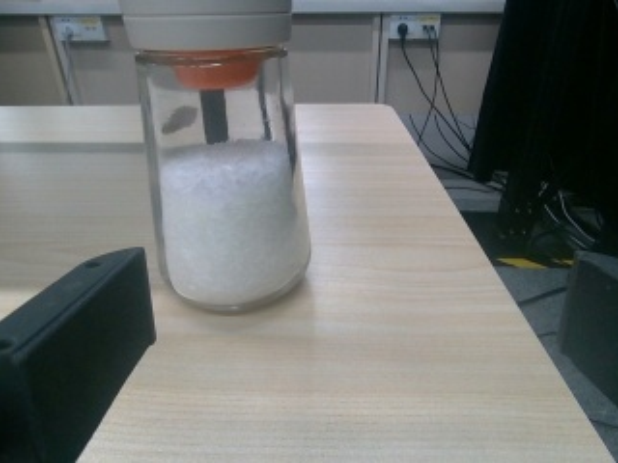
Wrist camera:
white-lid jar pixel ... (223, 159)
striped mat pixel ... Striped mat not visible.
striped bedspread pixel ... Striped bedspread not found.
